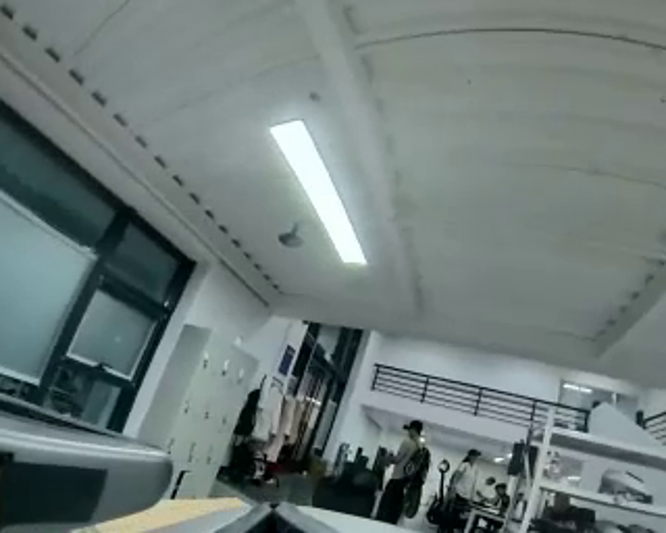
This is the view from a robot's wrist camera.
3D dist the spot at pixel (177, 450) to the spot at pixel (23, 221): 2.33 m.
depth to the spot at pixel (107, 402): 2.38 m.
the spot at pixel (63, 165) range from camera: 2.10 m.
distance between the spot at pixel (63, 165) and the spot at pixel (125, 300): 1.33 m.
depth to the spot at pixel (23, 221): 1.79 m.
